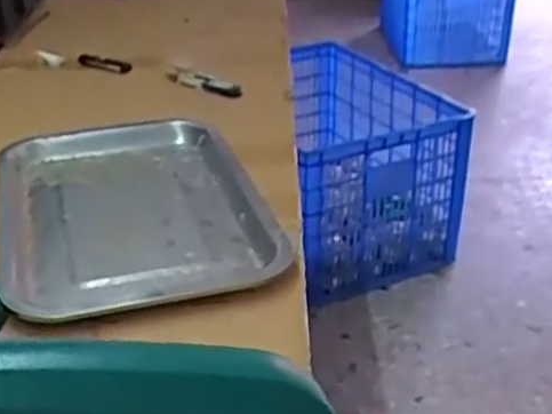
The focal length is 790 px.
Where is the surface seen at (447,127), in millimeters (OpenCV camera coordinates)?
(429, -199, 1988)

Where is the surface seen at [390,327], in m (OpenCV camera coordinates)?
(0.281, 0.297, 1.948)

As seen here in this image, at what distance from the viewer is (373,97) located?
95.42 inches

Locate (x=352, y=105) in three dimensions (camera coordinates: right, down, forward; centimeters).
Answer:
(24.8, -32.7, 256.0)

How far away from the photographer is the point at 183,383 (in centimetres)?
16.2

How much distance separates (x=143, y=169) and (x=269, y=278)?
0.236 metres

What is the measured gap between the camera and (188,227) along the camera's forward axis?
25.27 inches

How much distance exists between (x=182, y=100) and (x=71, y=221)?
37.1 cm

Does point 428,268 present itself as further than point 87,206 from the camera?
Yes

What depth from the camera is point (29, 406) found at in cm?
15.5

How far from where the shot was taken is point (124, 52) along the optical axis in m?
1.409

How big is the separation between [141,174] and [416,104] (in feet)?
5.548

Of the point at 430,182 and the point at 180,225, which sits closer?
the point at 180,225

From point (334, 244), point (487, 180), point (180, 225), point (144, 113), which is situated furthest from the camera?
point (487, 180)

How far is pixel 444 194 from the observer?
2124 millimetres

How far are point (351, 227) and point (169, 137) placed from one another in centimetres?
126.7

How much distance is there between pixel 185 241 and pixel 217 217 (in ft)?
0.169

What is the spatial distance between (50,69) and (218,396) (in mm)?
963

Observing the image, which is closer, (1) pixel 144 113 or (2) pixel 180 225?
(2) pixel 180 225

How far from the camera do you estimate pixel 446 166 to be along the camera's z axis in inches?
81.02

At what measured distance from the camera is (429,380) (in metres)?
1.780

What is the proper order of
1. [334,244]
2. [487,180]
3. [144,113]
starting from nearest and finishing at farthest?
1. [144,113]
2. [334,244]
3. [487,180]

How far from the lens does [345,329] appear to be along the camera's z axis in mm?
1932
